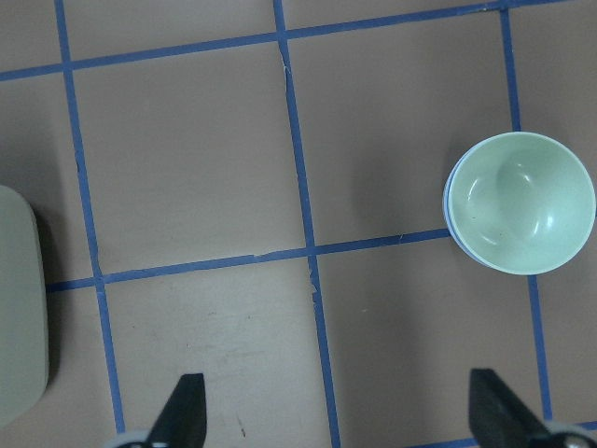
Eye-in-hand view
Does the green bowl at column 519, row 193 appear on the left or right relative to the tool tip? right
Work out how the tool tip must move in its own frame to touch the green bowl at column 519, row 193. right: 8.6 inches, up: 2.2 inches and forward: 12.4 inches
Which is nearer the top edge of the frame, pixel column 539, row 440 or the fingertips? the fingertips
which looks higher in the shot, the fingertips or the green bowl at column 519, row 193 the green bowl at column 519, row 193
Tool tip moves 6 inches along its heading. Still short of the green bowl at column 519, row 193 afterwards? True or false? true
